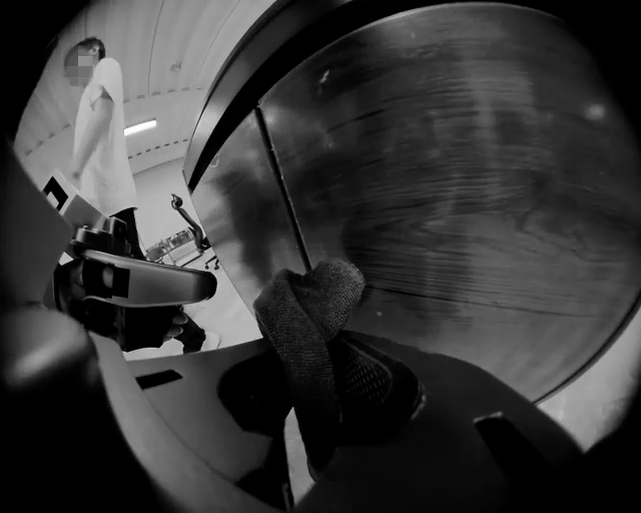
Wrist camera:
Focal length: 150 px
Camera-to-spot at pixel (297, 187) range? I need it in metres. 0.128
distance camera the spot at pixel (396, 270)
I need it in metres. 0.113
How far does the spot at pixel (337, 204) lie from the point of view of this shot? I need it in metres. 0.115
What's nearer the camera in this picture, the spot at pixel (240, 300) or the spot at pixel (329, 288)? spot at pixel (329, 288)
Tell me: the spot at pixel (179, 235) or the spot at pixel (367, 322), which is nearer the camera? spot at pixel (367, 322)
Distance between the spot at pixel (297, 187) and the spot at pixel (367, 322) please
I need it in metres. 0.159
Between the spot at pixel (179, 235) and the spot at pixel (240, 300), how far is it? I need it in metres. 3.469
